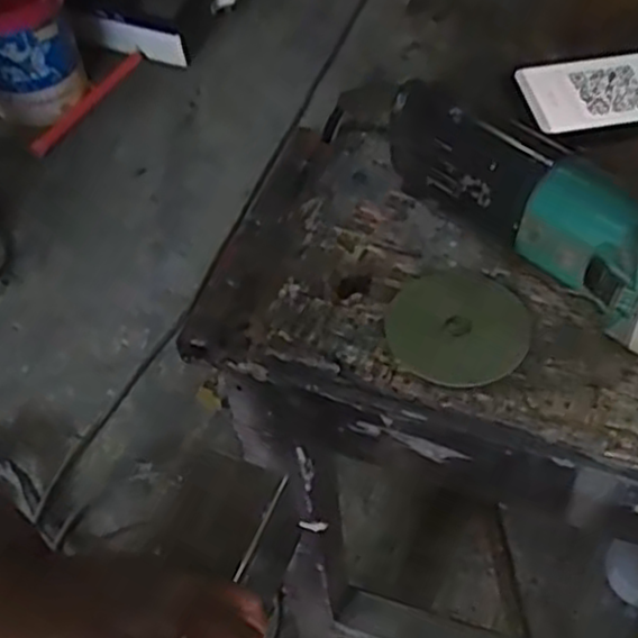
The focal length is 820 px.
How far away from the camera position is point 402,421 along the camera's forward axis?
1.518 ft

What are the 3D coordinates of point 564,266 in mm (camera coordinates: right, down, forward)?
(140, -29, 461)

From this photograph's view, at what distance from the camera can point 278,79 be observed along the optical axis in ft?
5.155

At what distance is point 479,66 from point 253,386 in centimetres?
28.5

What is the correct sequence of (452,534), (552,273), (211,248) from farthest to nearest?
(211,248) > (452,534) > (552,273)

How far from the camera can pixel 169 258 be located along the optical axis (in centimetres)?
141.6

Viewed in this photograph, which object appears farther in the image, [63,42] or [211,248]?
[63,42]

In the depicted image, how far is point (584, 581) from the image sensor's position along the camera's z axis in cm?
106.8

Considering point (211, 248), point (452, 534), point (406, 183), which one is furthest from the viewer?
point (211, 248)

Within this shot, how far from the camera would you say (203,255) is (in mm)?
1412

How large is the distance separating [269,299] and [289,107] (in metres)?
1.116

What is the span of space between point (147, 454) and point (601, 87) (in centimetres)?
87.2

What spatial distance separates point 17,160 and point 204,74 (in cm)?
37.2

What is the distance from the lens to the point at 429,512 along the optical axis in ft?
3.585

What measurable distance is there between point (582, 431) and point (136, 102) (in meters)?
1.396

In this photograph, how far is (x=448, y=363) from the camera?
0.448 m

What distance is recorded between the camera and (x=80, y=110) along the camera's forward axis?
1.663 meters

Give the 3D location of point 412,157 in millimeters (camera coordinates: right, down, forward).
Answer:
(56, -92, 493)

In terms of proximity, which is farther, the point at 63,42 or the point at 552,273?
the point at 63,42

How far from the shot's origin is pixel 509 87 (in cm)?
58.5

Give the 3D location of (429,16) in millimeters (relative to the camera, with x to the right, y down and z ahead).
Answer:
(85, -219, 638)

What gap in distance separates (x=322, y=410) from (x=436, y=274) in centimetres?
10.5

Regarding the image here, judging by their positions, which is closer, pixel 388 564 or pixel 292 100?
pixel 388 564
